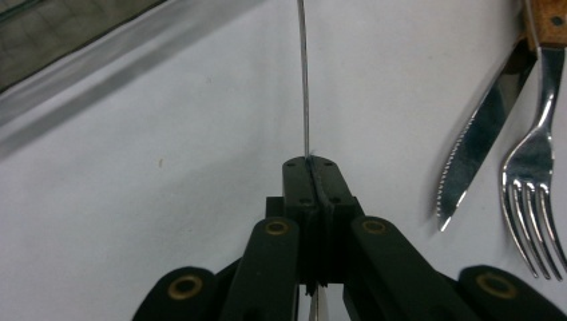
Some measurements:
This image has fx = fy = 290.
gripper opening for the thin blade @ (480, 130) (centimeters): 1.5
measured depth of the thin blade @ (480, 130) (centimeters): 14.0
